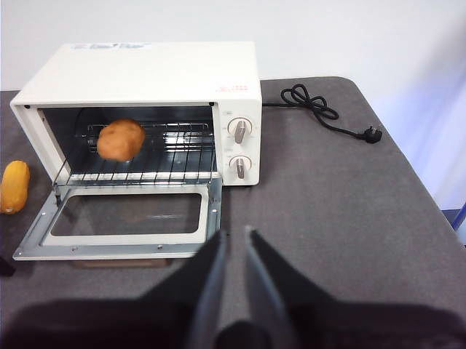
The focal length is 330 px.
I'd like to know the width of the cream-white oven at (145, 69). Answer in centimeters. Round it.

36 centimeters

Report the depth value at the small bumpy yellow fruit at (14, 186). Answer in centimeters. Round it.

57 centimeters

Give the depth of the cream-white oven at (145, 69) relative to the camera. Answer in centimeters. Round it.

53 centimeters

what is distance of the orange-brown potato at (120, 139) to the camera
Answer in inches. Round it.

20 inches

